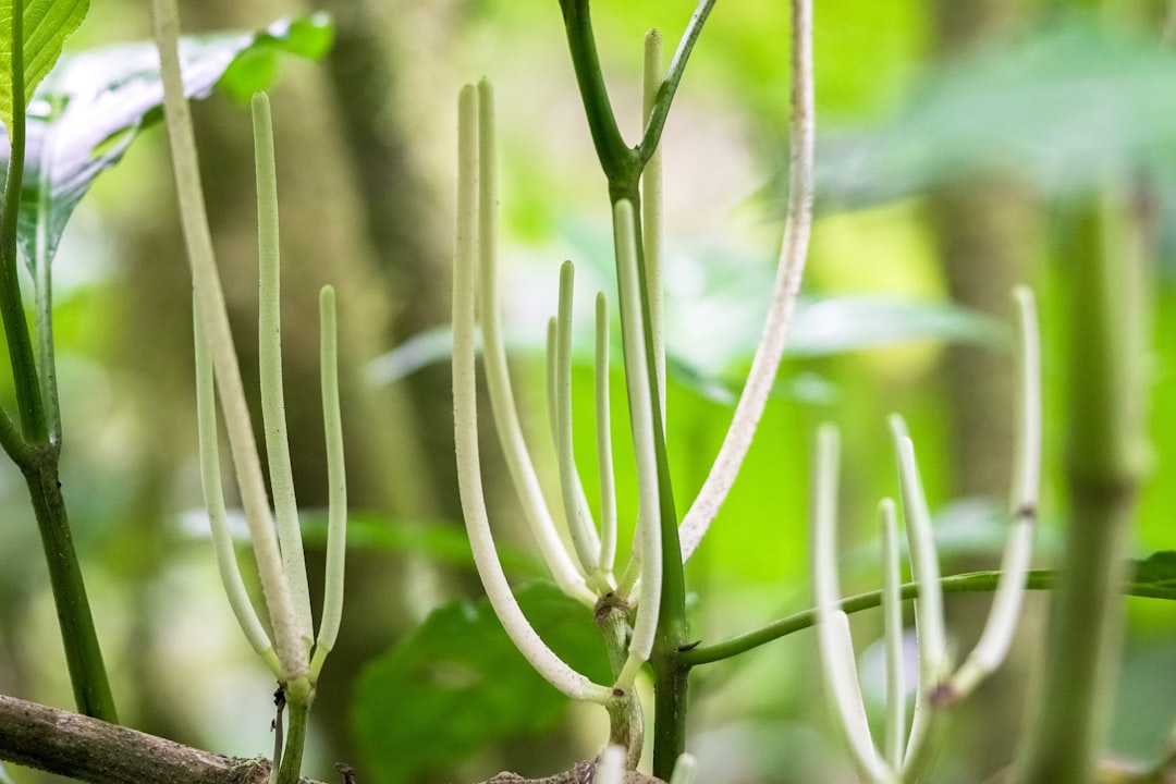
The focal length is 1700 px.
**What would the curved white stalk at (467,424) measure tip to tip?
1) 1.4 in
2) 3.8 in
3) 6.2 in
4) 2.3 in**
2)

